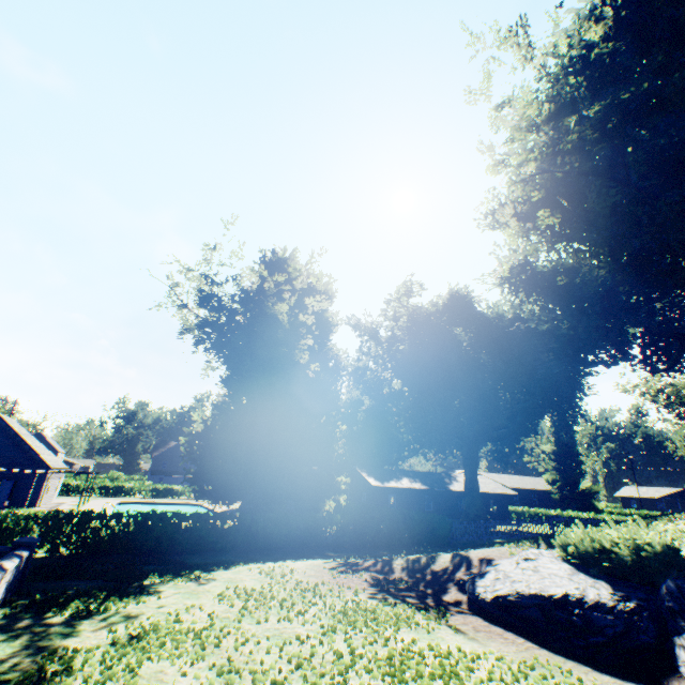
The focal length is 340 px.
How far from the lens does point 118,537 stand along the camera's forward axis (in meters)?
15.6

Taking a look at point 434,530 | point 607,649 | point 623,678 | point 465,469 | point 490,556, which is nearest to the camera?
point 623,678

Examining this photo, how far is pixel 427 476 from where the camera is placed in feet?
154

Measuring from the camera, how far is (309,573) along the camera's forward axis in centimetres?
1103

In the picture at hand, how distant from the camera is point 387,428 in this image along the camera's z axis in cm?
4153

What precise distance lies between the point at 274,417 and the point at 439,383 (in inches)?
771

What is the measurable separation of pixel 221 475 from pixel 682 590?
74.7ft

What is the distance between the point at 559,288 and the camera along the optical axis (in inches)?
965

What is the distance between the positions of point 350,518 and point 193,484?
10.8 meters

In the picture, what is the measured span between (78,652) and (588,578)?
9857 millimetres

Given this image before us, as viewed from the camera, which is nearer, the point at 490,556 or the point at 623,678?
the point at 623,678

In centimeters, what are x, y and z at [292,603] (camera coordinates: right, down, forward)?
(-119, 621, 816)

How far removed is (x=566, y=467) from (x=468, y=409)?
120 ft

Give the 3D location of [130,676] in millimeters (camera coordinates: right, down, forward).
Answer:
(-2966, 4669, 4781)

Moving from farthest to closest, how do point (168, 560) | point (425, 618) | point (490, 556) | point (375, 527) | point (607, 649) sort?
point (375, 527) → point (168, 560) → point (490, 556) → point (425, 618) → point (607, 649)

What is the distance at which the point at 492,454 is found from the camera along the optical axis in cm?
4300

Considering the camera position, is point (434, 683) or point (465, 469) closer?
point (434, 683)

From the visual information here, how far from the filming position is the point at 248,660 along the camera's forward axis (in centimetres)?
555

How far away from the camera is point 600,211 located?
1600 centimetres

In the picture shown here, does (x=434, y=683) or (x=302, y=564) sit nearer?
(x=434, y=683)

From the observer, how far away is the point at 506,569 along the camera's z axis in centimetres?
897

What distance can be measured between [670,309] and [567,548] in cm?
1654

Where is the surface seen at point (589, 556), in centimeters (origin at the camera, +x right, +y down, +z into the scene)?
(588, 509, 816)
